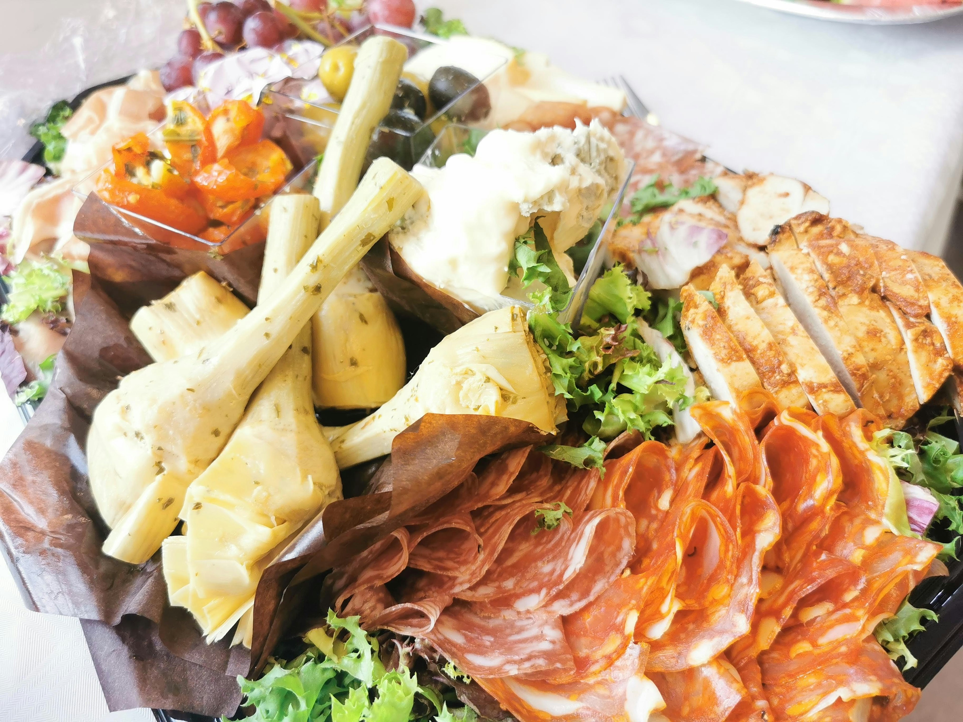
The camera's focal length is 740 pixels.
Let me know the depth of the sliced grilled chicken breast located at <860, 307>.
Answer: 22.4cm
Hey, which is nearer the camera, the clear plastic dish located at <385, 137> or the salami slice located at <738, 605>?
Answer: the salami slice
